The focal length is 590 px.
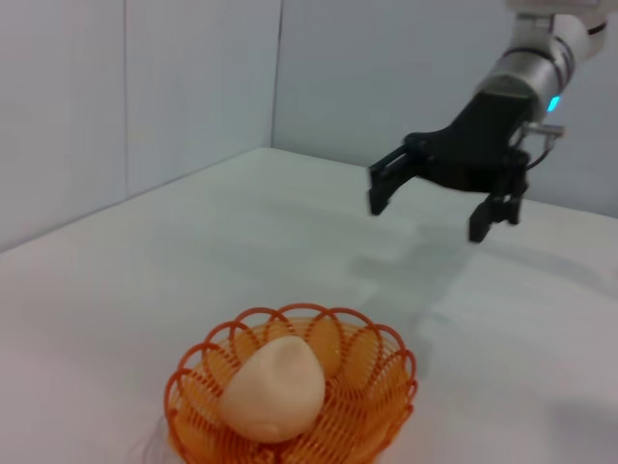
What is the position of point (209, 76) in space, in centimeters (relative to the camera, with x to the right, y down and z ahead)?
(-11.6, -19.6, 73.2)

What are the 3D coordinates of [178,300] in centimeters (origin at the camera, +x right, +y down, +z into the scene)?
(-10.1, 5.3, 47.6)

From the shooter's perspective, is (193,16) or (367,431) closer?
(367,431)

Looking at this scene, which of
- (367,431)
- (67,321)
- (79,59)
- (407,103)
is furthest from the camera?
(407,103)

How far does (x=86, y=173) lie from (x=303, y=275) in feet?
0.79

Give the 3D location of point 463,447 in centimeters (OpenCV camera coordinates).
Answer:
(9.6, 12.7, 35.5)

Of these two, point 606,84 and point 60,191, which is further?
point 606,84

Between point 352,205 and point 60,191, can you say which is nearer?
point 60,191

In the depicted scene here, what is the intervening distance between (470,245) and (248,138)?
14.82 inches

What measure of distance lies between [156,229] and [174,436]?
13.38 inches

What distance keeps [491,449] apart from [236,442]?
0.15 m

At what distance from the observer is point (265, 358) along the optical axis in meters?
0.32

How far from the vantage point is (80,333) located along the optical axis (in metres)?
0.42

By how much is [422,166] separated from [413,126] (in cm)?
44.3

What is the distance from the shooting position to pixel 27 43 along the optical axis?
1.581 feet

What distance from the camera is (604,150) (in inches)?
31.13

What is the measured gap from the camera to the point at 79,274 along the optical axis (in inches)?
19.58

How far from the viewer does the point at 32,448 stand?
31.7 centimetres

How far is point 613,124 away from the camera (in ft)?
2.54

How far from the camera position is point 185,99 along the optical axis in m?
0.70

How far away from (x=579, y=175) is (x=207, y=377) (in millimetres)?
662

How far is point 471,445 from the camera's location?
35.8 cm

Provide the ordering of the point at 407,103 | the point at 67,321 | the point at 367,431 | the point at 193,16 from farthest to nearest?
the point at 407,103 > the point at 193,16 > the point at 67,321 > the point at 367,431
